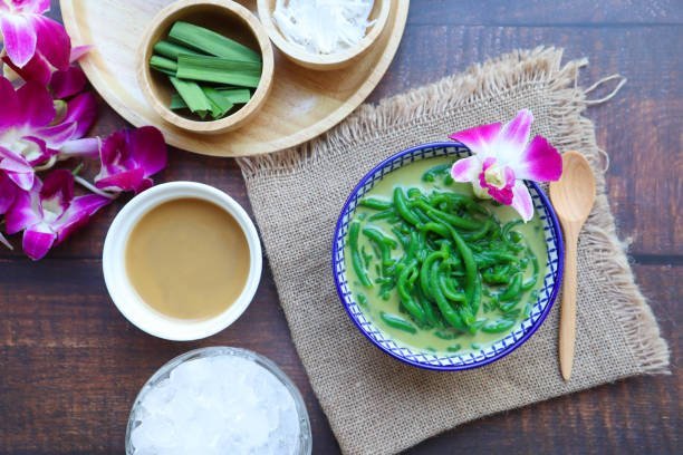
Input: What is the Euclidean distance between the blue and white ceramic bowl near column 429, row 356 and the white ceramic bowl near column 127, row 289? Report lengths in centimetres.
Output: 18.1
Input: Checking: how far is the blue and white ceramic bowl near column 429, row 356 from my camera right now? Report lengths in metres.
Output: 0.554
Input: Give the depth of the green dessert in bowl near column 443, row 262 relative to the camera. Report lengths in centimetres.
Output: 54.7
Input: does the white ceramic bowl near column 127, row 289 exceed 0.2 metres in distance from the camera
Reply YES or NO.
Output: YES
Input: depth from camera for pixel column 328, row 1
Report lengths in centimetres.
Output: 57.8
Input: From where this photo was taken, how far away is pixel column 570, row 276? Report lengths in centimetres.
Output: 56.9
